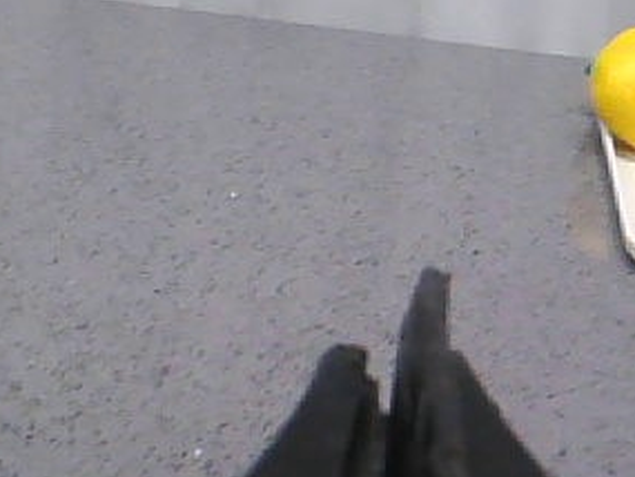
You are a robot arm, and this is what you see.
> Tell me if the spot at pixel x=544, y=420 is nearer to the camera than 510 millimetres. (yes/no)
Yes
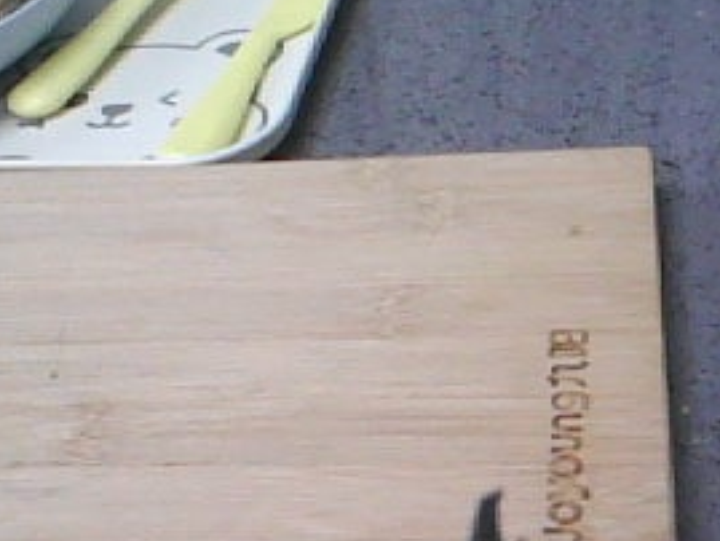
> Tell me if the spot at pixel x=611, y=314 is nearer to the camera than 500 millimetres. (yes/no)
Yes
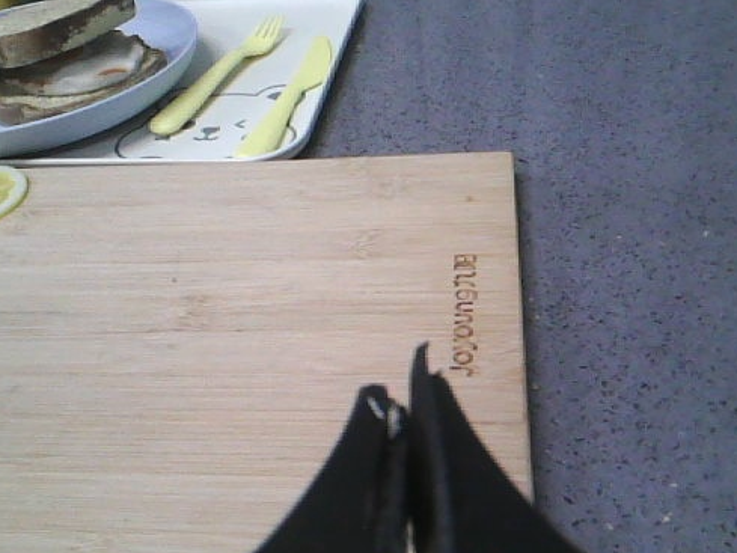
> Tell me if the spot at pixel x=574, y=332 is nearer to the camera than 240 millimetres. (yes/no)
No
